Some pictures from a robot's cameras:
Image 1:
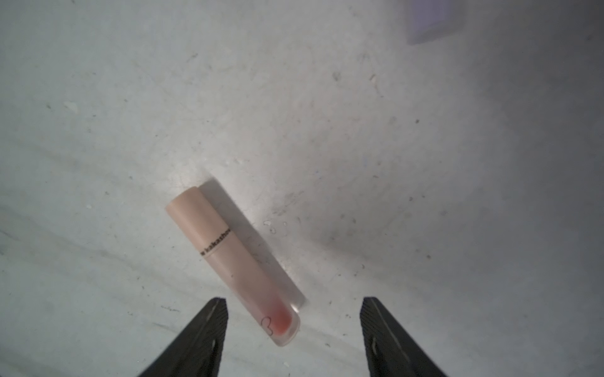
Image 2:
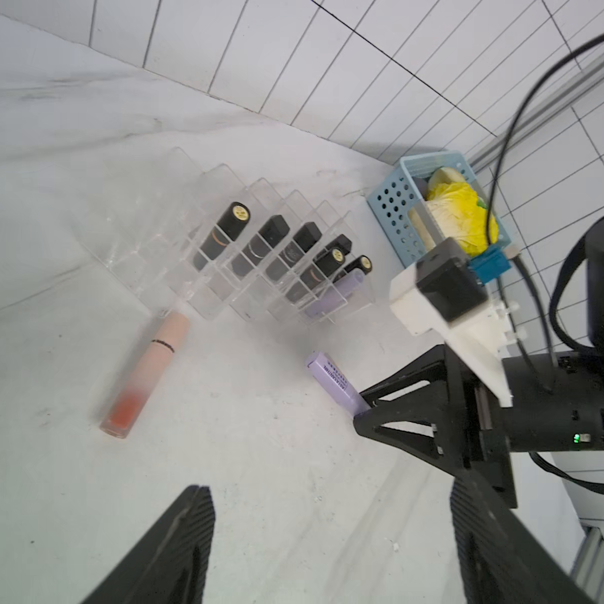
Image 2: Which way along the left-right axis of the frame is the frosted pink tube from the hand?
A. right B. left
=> B
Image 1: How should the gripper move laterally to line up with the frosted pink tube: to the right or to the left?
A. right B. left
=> B
